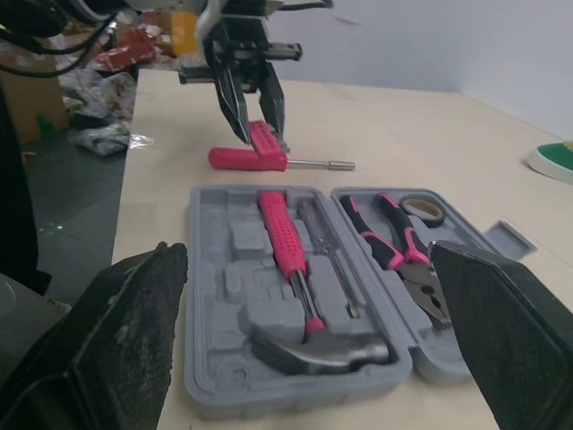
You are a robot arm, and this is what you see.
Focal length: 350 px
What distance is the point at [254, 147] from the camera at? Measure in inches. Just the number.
10.7

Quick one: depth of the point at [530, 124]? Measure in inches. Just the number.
29.0

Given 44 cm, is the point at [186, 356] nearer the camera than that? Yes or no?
yes

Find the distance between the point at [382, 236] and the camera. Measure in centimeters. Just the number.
29.5

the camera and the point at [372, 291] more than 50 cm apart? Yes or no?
no

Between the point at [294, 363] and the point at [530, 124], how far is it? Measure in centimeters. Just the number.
79.9

